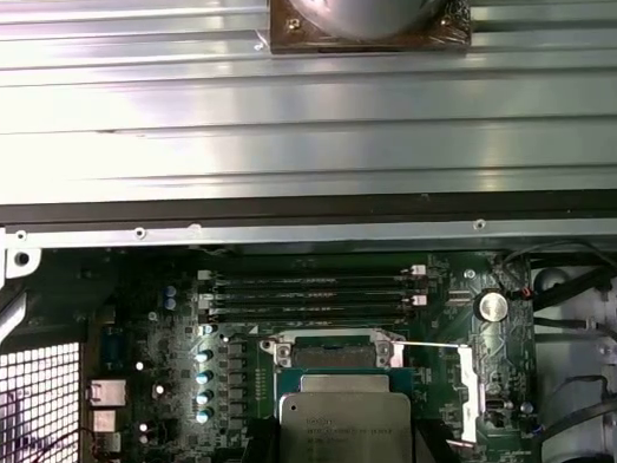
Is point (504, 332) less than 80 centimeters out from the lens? yes
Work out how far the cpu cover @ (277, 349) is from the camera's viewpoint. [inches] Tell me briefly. From the viewpoint of this photo, the cpu cover @ (277, 349) is 13 inches away.
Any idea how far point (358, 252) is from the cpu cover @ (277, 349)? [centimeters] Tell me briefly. Point (358, 252) and the cpu cover @ (277, 349) sit about 9 centimeters from each other.
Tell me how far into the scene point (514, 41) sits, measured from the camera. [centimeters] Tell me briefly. The distance from the camera to point (514, 41) is 37 centimeters.
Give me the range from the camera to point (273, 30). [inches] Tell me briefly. The depth of point (273, 30) is 15 inches.
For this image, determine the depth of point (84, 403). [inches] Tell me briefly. From the lens, point (84, 403) is about 12 inches away.
